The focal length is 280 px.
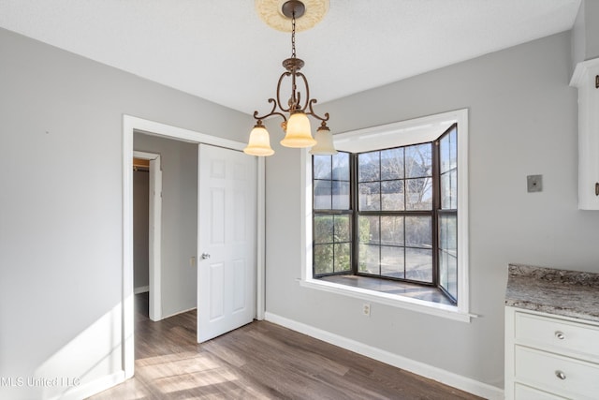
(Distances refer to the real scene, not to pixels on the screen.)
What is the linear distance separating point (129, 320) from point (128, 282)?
1.03 feet

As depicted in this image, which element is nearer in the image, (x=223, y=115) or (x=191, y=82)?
(x=191, y=82)

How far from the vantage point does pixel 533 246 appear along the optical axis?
1.89m

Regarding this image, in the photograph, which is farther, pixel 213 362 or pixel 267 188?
pixel 267 188

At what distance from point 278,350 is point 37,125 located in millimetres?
2631

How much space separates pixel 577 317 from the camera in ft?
4.20

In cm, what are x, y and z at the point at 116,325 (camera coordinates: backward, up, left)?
(-226, -100, 146)

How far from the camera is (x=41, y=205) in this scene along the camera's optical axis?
1.92m

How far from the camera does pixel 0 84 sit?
5.85 feet

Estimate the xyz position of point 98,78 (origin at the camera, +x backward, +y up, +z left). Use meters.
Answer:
(-2.20, 0.94, 1.56)

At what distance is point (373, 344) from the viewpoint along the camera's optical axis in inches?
102

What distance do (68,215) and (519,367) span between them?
2.91m

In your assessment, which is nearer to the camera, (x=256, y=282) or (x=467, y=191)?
(x=467, y=191)

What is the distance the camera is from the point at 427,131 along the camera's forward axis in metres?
2.62

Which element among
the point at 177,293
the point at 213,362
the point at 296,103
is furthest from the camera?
the point at 177,293

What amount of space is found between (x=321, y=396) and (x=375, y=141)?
2.38 m

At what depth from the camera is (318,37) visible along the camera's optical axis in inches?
72.5

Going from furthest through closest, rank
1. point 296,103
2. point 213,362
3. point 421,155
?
point 421,155
point 213,362
point 296,103

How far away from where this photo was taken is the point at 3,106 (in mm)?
1792

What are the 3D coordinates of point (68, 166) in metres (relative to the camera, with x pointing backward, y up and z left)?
(-2.04, 0.24, 1.66)

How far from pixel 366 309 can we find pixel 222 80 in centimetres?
245

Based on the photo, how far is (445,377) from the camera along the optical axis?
219 centimetres

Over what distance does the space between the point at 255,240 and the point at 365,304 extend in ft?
4.94
